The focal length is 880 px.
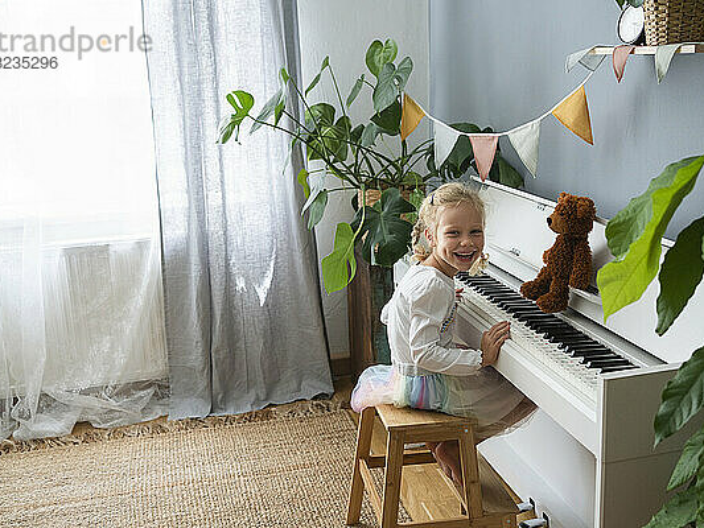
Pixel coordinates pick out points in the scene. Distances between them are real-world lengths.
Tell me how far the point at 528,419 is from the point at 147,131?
1784mm

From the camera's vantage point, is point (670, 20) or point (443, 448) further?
point (443, 448)

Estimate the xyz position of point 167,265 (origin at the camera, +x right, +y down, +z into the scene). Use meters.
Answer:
(-0.70, 0.01, 3.35)

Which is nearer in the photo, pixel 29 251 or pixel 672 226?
pixel 672 226

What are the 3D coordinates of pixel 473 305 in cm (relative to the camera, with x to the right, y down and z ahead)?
(33, 11, 240)

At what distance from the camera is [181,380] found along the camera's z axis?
344 centimetres

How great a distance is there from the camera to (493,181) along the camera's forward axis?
115 inches

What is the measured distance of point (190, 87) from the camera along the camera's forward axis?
127 inches

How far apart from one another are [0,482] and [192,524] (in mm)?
767

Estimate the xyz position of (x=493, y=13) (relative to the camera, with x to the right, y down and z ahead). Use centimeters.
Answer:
(48, -85, 298)

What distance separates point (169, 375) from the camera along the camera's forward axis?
3435 millimetres

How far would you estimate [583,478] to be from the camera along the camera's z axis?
234 centimetres

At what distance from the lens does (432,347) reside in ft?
7.33

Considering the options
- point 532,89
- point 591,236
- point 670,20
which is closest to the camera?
point 670,20

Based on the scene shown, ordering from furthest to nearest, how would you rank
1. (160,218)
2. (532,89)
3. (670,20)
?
(160,218), (532,89), (670,20)

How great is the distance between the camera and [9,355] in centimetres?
332

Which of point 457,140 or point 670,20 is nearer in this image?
point 670,20

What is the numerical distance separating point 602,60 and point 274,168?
143 cm

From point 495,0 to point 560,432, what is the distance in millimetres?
1446

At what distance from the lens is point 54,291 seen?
10.9ft

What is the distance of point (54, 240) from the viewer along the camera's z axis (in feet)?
10.9

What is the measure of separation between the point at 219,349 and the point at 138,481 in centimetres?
68

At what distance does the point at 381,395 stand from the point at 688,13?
1.18 metres
